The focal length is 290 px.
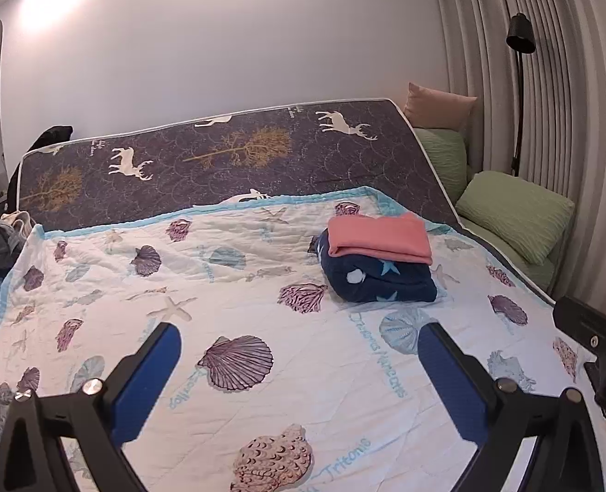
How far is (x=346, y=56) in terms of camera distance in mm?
1197

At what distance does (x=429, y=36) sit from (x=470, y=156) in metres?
0.76

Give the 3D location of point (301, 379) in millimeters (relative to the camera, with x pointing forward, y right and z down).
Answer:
(345, -2, 175)

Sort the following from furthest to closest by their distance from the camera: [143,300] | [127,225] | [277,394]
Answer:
1. [127,225]
2. [143,300]
3. [277,394]

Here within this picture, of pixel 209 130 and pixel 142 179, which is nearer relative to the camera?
pixel 142 179

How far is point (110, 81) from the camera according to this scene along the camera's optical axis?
0.99 metres

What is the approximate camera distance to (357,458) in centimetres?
23.1

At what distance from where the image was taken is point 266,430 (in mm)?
277

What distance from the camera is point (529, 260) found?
76.2cm

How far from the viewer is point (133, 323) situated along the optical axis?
46.9cm

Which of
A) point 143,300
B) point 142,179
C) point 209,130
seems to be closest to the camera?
point 143,300

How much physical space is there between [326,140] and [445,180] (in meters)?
0.57

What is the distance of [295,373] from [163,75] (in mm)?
1369

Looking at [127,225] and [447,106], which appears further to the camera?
[447,106]

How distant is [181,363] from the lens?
0.38 m

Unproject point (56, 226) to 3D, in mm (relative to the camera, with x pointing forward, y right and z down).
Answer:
(868, -1040, -83)

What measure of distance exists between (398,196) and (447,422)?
894 millimetres

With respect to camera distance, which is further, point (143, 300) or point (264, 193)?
point (264, 193)

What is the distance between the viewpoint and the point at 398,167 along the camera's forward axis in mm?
1086

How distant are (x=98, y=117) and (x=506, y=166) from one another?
2061mm

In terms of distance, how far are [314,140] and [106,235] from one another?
88.5 centimetres

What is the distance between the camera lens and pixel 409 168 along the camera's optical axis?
1092mm

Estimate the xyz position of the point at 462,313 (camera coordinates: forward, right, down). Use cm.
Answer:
(45.3, 29.2, 12.4)
